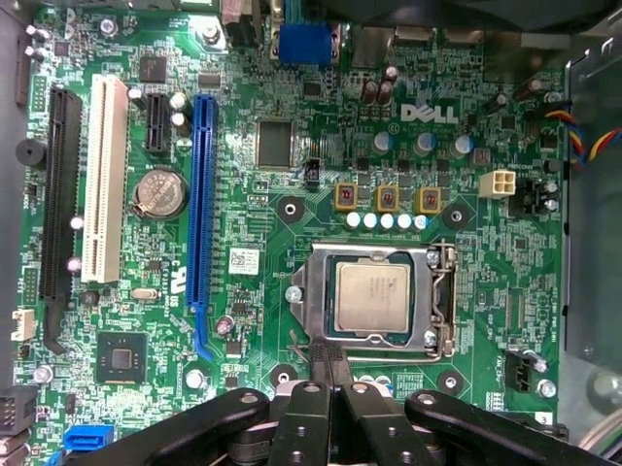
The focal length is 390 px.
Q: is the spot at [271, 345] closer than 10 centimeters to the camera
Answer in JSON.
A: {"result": false}
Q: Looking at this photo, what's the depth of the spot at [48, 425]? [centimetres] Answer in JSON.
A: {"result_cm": 17.0}
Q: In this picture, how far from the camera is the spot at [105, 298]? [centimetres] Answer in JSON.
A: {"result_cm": 17.3}
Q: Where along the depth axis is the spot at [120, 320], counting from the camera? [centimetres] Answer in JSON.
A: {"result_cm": 17.3}
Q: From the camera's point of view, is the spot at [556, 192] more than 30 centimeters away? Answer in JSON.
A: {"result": false}
